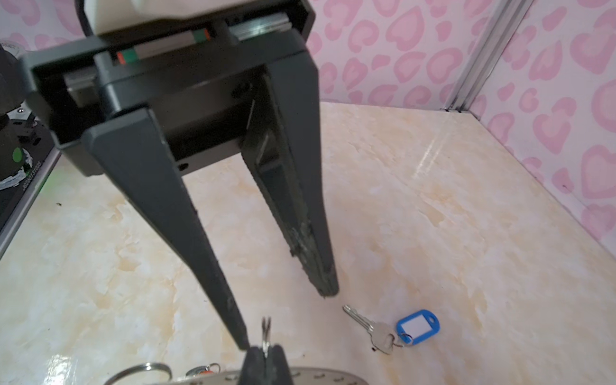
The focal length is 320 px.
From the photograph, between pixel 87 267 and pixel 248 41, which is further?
pixel 87 267

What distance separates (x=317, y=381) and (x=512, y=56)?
0.71 metres

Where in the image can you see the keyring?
[383,337]

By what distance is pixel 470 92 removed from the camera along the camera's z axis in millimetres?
723

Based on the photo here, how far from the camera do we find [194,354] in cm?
25.6

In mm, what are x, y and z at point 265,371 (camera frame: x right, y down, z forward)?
(-11, 43, 82)

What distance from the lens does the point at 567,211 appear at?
545mm

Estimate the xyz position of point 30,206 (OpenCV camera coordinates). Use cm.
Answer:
(-30.3, 1.5, 30.9)

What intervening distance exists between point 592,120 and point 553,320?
0.31 m

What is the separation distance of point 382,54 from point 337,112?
175 millimetres

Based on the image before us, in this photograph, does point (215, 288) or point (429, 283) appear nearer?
point (215, 288)

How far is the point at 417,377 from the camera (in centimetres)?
29.4

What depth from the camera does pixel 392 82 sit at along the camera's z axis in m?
0.71

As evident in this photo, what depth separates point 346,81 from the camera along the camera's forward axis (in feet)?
2.25

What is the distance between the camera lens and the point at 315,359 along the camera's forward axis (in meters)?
0.28

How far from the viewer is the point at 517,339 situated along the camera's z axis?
1.136ft

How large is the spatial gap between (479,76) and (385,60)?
0.635ft

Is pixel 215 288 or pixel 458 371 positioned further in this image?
pixel 458 371
